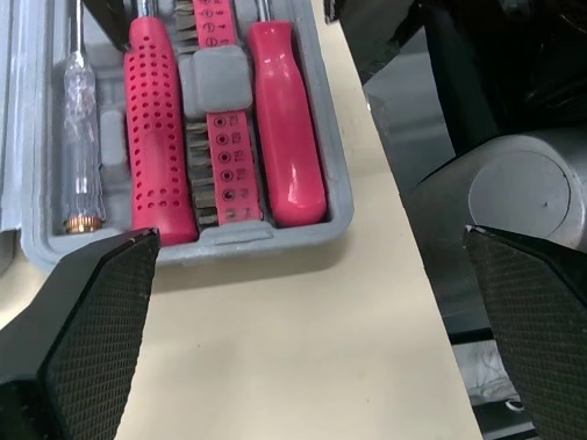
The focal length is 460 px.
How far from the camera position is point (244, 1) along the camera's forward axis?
0.196m

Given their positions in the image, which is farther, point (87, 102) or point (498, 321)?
point (87, 102)

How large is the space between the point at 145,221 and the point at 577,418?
133mm

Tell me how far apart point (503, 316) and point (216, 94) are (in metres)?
0.130

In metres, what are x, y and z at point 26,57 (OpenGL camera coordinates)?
(-0.107, 0.065, -0.176)

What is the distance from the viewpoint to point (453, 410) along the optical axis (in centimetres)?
16.3

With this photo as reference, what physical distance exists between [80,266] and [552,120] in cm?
31.3

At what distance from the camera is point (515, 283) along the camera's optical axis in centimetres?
8.5

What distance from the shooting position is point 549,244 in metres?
0.082

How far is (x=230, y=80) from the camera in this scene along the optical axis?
0.586 ft

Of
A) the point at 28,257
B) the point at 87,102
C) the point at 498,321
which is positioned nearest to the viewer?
the point at 498,321

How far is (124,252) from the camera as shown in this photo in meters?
0.082

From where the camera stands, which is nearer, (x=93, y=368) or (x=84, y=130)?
(x=93, y=368)

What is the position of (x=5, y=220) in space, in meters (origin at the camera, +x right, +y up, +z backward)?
(-0.101, 0.000, -0.156)

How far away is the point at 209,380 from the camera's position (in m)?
0.159

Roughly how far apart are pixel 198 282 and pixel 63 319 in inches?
4.15

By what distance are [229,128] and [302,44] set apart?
5.0cm

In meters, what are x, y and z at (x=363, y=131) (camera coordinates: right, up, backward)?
(0.028, 0.036, -0.188)

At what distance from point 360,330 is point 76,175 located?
0.386 feet

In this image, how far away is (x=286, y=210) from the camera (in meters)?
0.166

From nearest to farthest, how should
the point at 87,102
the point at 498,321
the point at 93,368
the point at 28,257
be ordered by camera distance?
the point at 93,368 → the point at 498,321 → the point at 28,257 → the point at 87,102

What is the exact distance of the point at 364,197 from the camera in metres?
0.180

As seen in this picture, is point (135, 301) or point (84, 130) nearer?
point (135, 301)
